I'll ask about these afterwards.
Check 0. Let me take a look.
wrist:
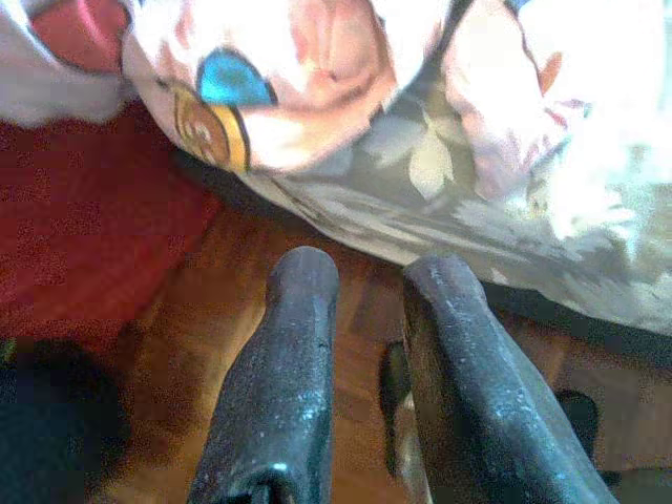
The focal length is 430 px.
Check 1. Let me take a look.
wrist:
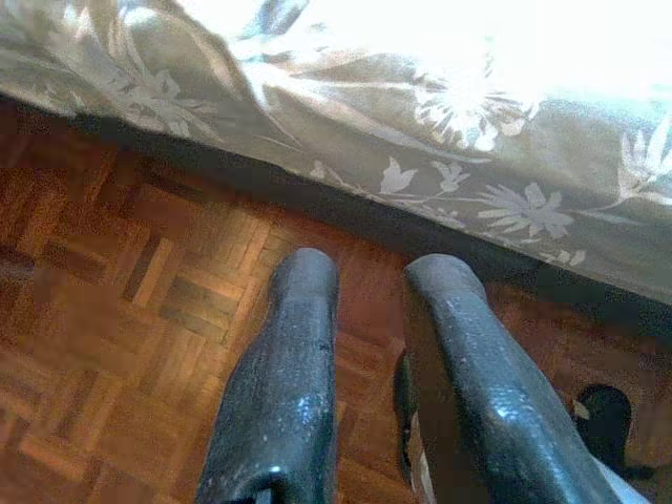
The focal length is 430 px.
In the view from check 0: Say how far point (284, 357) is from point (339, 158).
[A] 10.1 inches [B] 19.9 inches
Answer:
[A] 10.1 inches
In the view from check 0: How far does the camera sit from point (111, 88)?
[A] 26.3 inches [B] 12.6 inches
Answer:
[B] 12.6 inches
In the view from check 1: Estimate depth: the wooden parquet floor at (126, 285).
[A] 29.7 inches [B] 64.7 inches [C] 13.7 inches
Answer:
[A] 29.7 inches
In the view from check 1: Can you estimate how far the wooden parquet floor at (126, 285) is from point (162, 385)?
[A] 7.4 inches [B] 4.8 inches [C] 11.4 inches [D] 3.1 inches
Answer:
[A] 7.4 inches
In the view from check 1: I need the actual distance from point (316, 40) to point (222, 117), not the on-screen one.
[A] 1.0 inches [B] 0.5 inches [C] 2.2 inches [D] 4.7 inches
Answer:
[D] 4.7 inches
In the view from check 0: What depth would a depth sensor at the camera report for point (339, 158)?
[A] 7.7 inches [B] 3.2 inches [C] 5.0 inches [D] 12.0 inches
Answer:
[D] 12.0 inches
